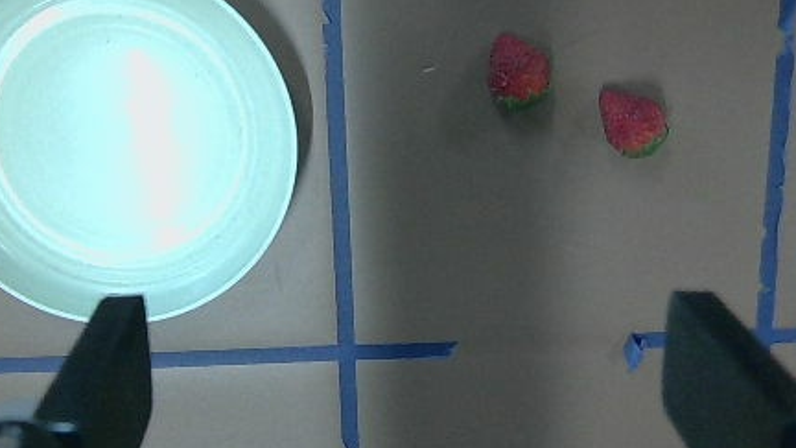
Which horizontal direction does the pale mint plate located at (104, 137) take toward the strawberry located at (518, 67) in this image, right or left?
right
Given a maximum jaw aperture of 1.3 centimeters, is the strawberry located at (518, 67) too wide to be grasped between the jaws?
yes
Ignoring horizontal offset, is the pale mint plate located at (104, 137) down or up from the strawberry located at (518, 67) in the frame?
down
